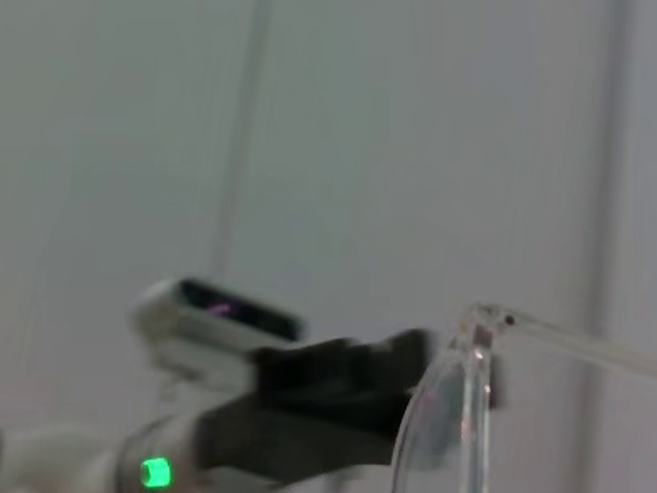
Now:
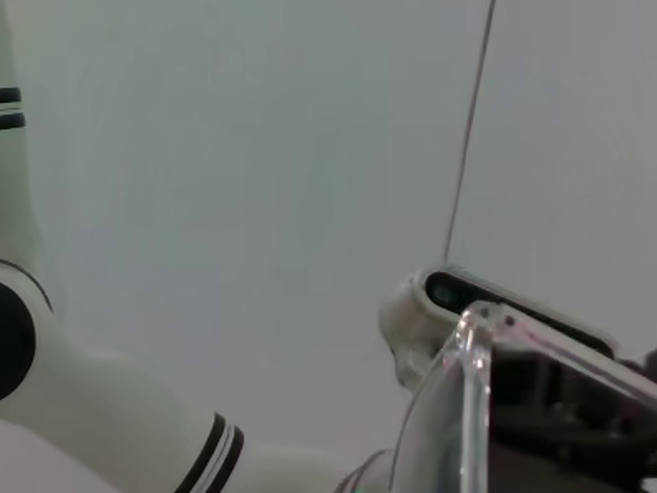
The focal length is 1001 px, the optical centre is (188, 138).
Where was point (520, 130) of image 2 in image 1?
[260, 190]
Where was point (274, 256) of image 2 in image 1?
[45, 302]
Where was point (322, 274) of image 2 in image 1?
[88, 318]
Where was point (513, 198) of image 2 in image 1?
[252, 249]
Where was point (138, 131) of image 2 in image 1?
out of view
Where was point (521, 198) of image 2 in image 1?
[259, 249]
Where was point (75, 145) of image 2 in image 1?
out of view
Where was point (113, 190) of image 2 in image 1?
out of view
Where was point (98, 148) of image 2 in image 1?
out of view
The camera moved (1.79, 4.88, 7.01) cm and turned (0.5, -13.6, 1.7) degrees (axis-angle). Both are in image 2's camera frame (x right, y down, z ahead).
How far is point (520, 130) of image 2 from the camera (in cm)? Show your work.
Same point in image 1: (260, 190)
Lens distortion: small
Without the rotation = (260, 190) rotated by (-0.5, 13.6, -1.7) degrees = (510, 196)
Shift in y = 196 - 130 = 66 px
Pixels from centre = 196 - 138 = 58 px
Depth = (focal length * move down - pixels from centre * move ahead) / shift = (1001 * 4.88 - 58 * 7.01) / 66 = (4884.88 - 406.58) / 66 = 4478.3 / 66 = 67.9 cm
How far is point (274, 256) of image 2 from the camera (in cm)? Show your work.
Same point in image 1: (45, 302)
Lens distortion: small
Without the rotation = (45, 302) rotated by (-0.5, 13.6, -1.7) degrees = (289, 311)
Shift in y = 311 - 256 = 55 px
Pixels from centre = 311 - 138 = 173 px
Depth = (focal length * move down - pixels from centre * move ahead) / shift = (1001 * 4.88 - 173 * 7.01) / 55 = (4884.88 - 1212.73) / 55 = 3672.15 / 55 = 66.8 cm
